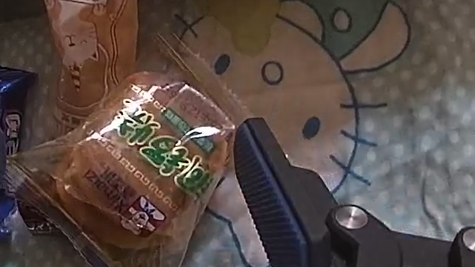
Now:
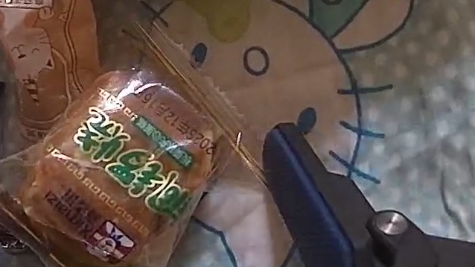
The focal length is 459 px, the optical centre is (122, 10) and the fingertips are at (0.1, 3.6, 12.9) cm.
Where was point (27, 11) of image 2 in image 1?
[83, 6]
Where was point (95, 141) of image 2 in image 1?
[130, 127]
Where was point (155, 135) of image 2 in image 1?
[181, 125]
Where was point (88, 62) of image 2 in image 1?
[125, 59]
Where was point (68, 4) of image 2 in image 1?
[120, 5]
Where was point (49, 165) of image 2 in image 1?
[89, 147]
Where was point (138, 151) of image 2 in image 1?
[166, 138]
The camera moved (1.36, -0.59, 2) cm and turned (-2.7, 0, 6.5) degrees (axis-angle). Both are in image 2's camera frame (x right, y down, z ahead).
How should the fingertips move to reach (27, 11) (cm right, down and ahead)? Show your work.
In image 1: (83, 6)
Lens distortion: small
With the camera's turn undone = (83, 6) rotated by (2.7, 0, -6.5) degrees = (82, -11)
Parallax in x = 82 - 27 = 55 px
Pixels from centre = 82 - 122 = -40 px
Depth = (focal length * move right - pixels from centre * move ahead) / parallax = (459 * 1.36 - (-40) * 2) / 55 = (624.24 - (-80)) / 55 = 704.24 / 55 = 12.8 cm
Right of the camera = (x - centre x) * depth / focal length = (27 - 122) * 12.8 / 459 = -2.6 cm
Down from the camera = (y - centre y) * depth / focal length = (11 - 10) * 12.8 / 459 = 0.0 cm
From the fingertips = (right, down, depth) - fingertips = (-2.6, 0.0, 12.8) - (0.1, 3.6, 12.9) = (-2.7, -3.6, -0.1) cm
Would closing now pinch that exact spot? no
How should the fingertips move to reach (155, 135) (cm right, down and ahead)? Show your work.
In image 1: (181, 125)
Lens distortion: small
With the camera's turn undone = (181, 125) rotated by (2.7, 0, -6.5) degrees = (192, 95)
Parallax in y = 95 - 135 = -40 px
Pixels from centre = 95 - 10 = 85 px
Depth = (focal length * move down - pixels from centre * move ahead) / parallax = (459 * (-0.59) - 85 * 2) / (-40) = (-270.81 - 170) / (-40) = -440.81 / (-40) = 11.0 cm
Right of the camera = (x - centre x) * depth / focal length = (155 - 122) * 11.0 / 459 = 0.8 cm
Down from the camera = (y - centre y) * depth / focal length = (135 - 10) * 11.0 / 459 = 3.0 cm
From the fingertips = (right, down, depth) - fingertips = (0.8, 3.0, 11.0) - (0.1, 3.6, 12.9) = (0.7, -0.6, -1.9) cm
Would closing now pinch that exact spot? maybe
